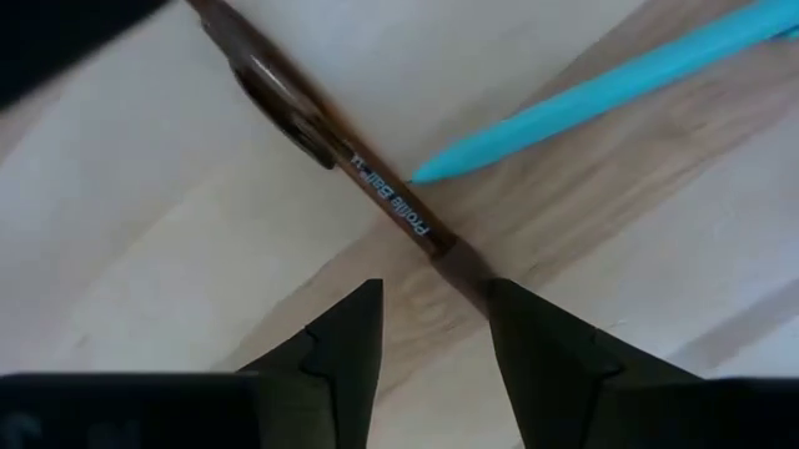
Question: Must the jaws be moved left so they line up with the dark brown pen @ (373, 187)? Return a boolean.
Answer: true

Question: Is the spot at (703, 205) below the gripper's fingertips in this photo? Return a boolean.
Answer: False.

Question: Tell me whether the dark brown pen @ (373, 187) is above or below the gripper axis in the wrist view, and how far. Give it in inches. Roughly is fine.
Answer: Go 1 inch up.

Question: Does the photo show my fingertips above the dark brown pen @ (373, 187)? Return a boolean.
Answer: False.

